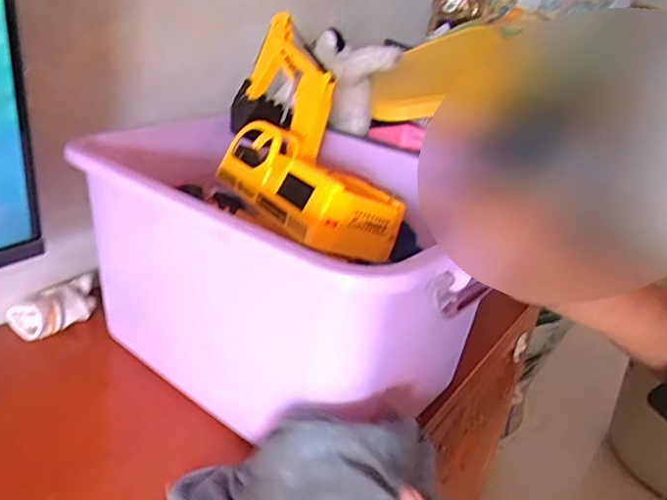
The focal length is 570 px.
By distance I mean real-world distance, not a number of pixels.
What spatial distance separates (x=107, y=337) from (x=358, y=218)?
0.268 metres

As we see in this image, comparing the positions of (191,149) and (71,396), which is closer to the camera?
(71,396)

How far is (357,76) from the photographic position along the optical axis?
59.8 cm

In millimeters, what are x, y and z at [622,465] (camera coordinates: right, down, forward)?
(540, 405, 1128)

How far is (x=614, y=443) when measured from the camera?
1.164m

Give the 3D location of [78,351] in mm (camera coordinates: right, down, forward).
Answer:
(-236, 94, 512)

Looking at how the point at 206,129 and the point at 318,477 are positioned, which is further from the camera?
the point at 206,129

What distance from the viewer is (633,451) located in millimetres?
1153

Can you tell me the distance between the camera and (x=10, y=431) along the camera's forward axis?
415mm

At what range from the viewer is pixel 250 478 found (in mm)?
349

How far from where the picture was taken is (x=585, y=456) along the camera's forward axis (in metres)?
1.217

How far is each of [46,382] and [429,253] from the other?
34.9 centimetres

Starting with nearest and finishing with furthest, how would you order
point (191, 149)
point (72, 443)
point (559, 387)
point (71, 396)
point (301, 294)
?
point (301, 294), point (72, 443), point (71, 396), point (191, 149), point (559, 387)

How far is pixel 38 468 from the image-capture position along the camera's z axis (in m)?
0.386

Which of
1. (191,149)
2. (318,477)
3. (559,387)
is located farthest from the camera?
(559,387)

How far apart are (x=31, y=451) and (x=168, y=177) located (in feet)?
0.870

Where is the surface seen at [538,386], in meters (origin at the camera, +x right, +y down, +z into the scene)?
(0.412, 0.278, 1.200)

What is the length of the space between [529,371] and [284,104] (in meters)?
0.714

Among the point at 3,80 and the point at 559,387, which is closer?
the point at 3,80

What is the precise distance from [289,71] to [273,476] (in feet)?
1.224

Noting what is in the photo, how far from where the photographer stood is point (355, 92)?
625mm

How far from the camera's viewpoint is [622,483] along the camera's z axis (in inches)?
41.75

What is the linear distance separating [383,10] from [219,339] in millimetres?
757
